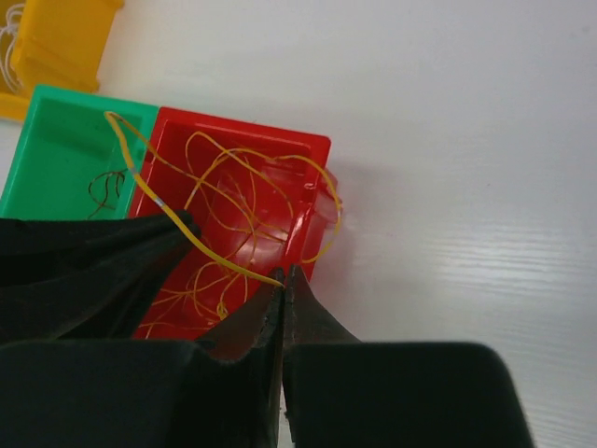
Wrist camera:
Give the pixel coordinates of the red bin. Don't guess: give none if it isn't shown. <252, 128>
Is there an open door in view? no
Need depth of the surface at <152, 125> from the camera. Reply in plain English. 24.6 centimetres.
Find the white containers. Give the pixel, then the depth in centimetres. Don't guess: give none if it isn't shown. none
